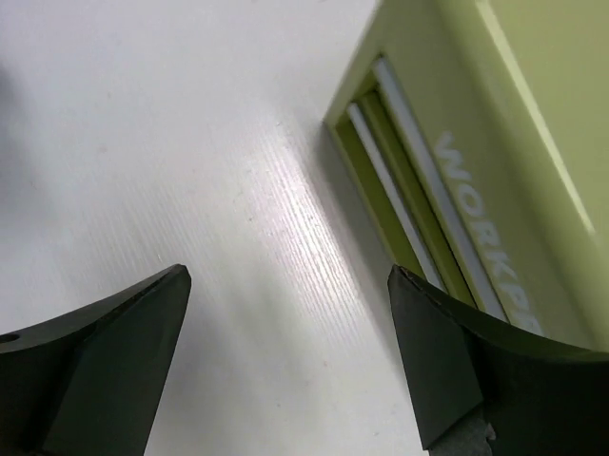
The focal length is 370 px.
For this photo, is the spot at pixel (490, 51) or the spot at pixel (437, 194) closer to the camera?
The spot at pixel (490, 51)
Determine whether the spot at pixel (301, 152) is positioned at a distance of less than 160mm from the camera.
No
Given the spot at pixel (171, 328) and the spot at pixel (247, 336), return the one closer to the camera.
The spot at pixel (171, 328)
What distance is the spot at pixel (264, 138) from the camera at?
332mm
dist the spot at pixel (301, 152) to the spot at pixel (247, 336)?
168mm
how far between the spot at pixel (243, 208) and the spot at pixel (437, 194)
174mm
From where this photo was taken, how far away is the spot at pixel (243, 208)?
325mm
